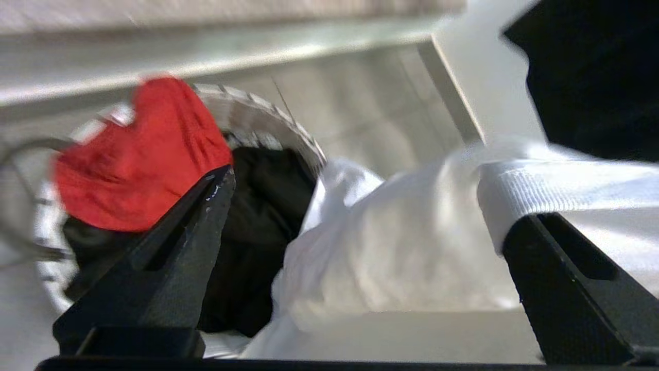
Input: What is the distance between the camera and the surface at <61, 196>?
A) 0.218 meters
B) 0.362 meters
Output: B) 0.362 meters
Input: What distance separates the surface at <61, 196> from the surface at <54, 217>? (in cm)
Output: 2.5 centimeters
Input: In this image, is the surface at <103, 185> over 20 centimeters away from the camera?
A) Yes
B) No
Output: A) Yes
